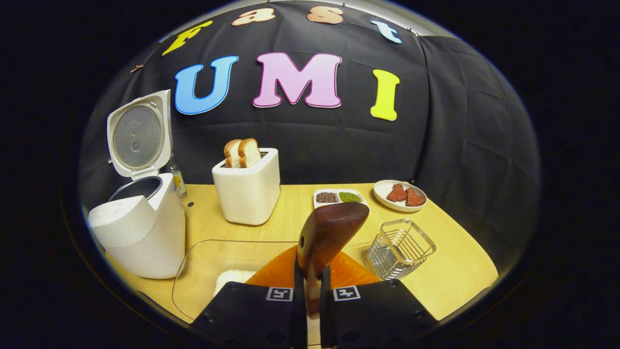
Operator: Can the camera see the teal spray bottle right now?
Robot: no
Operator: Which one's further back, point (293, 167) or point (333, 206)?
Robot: point (293, 167)
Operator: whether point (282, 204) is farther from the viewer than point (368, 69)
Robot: no
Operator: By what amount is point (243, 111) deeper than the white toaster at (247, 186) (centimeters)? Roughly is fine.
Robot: 21
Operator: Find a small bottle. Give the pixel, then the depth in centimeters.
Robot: (178, 180), 41 cm
